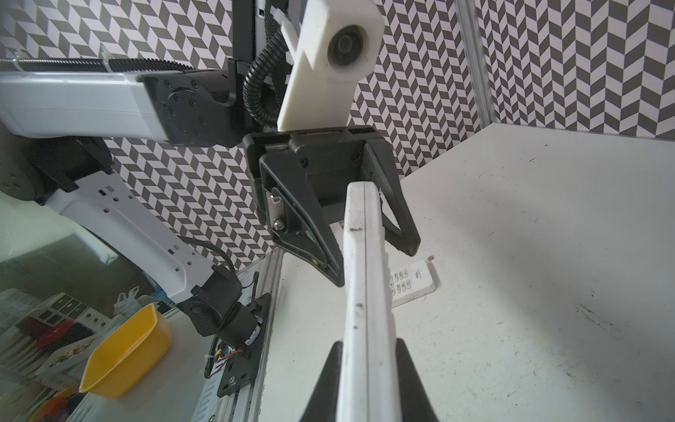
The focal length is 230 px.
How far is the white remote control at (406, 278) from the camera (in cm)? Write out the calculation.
Physical size ≈ 5.3 cm
Edges: (402, 267), (414, 298)
Size in the image = √((414 − 402)² + (298 − 267)²) = 33 px
Depth = focal length × physical size / size in the image = 230 × 5.3 / 33 = 36.9 cm
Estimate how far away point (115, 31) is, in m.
0.48
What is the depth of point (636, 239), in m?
0.27
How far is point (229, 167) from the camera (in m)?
0.64
